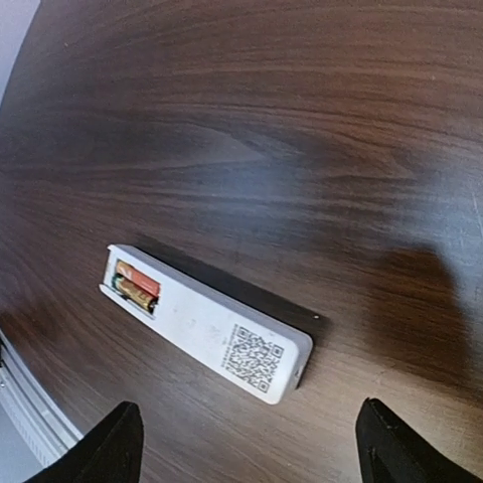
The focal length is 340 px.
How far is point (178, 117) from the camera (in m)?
0.222
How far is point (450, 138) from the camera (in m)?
0.131
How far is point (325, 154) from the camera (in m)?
0.165
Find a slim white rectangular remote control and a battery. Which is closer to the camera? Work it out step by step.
Slim white rectangular remote control: at (247, 346), depth ≈ 15.7 cm
Battery: at (146, 301), depth ≈ 19.8 cm
Compare the depths: 15.7 < 19.8
Closer: slim white rectangular remote control
